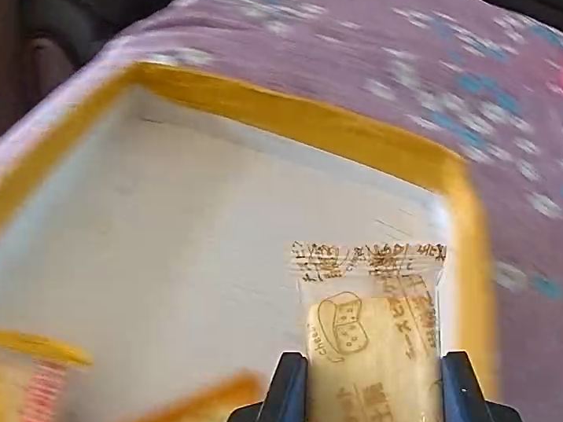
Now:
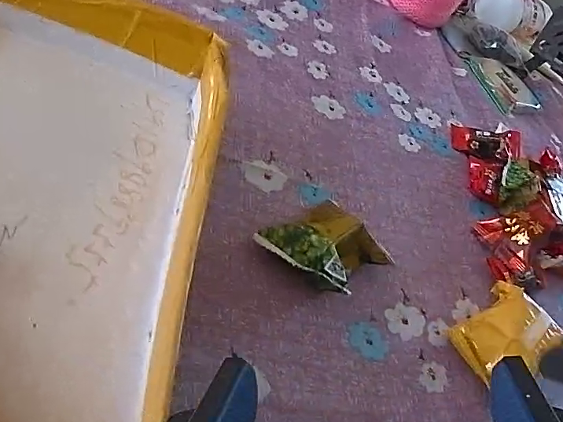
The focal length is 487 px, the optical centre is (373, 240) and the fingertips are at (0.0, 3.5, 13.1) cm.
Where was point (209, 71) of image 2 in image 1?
[452, 185]
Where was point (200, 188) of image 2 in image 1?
[474, 297]
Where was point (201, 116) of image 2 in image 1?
[455, 228]
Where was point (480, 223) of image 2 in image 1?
out of view
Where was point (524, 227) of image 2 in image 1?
out of view
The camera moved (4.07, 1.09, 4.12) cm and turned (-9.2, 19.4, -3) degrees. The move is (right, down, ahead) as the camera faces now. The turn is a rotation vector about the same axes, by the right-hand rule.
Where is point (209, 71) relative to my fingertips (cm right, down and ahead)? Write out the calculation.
Match in image 1: (452, 185)
Lens distortion: too large to triangulate
Depth: about 22.5 cm
Right of the camera: about -8.2 cm
Down from the camera: about -8.5 cm
From the fingertips = (right, down, depth) - fingertips = (-8.2, -8.5, 22.5) - (0.0, 3.5, 13.1) = (-8.2, -12.0, 9.4) cm
Would the fingertips close on that exact spot? no
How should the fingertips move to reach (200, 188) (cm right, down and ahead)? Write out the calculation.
Match in image 1: (474, 297)
Lens distortion: too large to triangulate
Depth: about 17.4 cm
Right of the camera: about -6.5 cm
Down from the camera: about -2.0 cm
From the fingertips = (right, down, depth) - fingertips = (-6.5, -2.0, 17.4) - (0.0, 3.5, 13.1) = (-6.5, -5.5, 4.3) cm
Would the fingertips close on that exact spot? no
